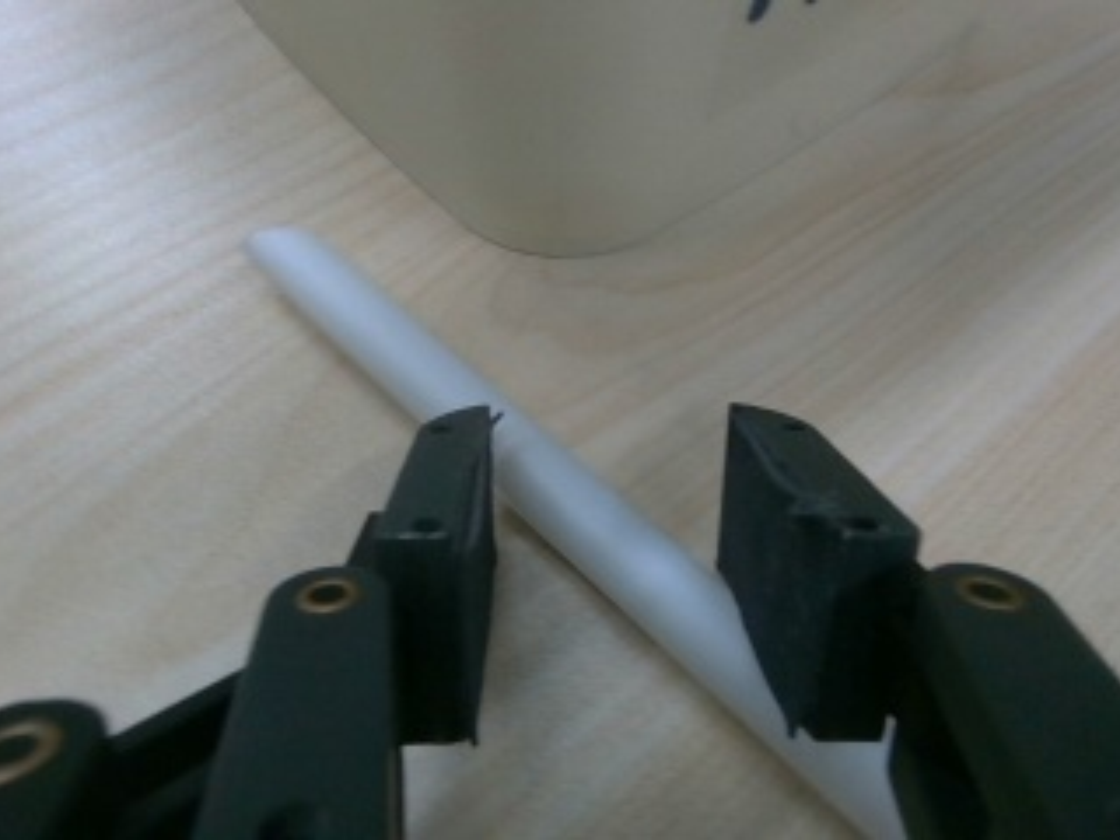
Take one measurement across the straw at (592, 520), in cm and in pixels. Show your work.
Actual span ≈ 1.2 cm
Edge pixels: (560, 555), (617, 494)
Span in the image = √((617 − 560)² + (555 − 494)²) = 83 px
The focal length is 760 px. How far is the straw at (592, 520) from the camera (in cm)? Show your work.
Depth = focal length × actual span / span in the image = 760 × 1.2 / 83 = 11.0 cm
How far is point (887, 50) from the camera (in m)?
0.15
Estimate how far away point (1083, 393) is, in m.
0.13
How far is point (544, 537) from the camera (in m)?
0.11
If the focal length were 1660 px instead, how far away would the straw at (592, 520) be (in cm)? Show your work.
Depth = focal length × actual span / span in the image = 1660 × 1.2 / 83 = 24.0 cm
